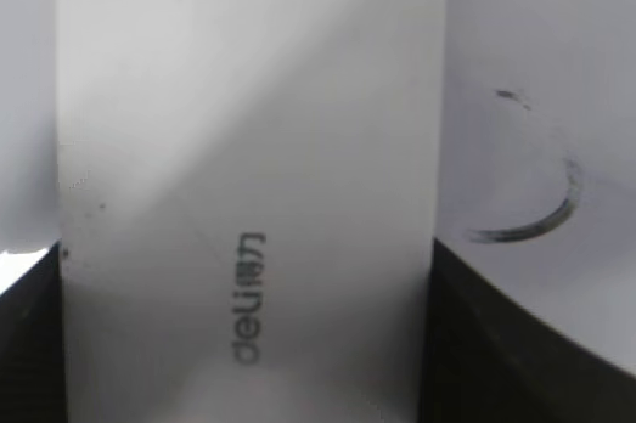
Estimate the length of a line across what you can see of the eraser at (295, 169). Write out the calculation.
True size ≈ 6.2 cm
Endpoints: (57, 169), (438, 169)
Size in the image = 438 − 57 = 381 px
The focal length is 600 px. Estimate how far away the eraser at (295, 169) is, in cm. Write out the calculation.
Depth = focal length × true size / size in the image = 600 × 6.2 / 381 = 9.8 cm
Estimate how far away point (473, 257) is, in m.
0.144
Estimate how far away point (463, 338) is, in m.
0.084
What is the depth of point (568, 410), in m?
0.063
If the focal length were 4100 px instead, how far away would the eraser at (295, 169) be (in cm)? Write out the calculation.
Depth = focal length × true size / size in the image = 4100 × 6.2 / 381 = 66.7 cm
